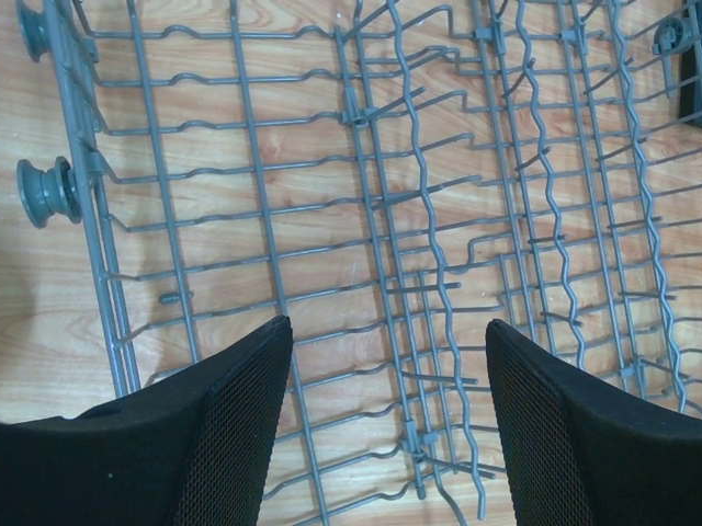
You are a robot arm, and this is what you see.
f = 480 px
In this image, the depth of pixel (609, 472) is roughly 6.2cm.
In this image, the depth of pixel (608, 438) is roughly 6.3cm.
In this image, the depth of pixel (299, 207) is roughly 31.8cm.
In this image, the depth of pixel (698, 404) is roughly 39.8cm.
In this image, the depth of pixel (41, 201) is roughly 20.5cm.
In this image, the depth of pixel (500, 164) is roughly 36.1cm.
Along the camera's viewing axis, pixel (580, 194) is 38.7cm out.
